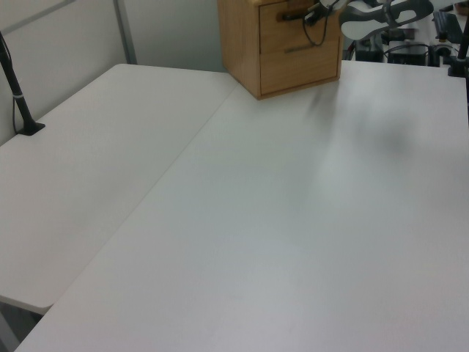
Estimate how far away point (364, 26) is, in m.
1.148
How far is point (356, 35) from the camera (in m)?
1.182
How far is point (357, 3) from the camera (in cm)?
116.1
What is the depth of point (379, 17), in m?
1.105
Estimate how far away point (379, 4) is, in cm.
116.2
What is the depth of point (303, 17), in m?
1.377
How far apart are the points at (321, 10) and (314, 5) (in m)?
0.029
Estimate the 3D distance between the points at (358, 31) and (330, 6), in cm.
15.9
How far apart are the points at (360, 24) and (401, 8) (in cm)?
11.8
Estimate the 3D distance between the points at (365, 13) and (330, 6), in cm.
16.9
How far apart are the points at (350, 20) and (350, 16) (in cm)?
1.1
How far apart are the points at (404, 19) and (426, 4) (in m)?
0.064
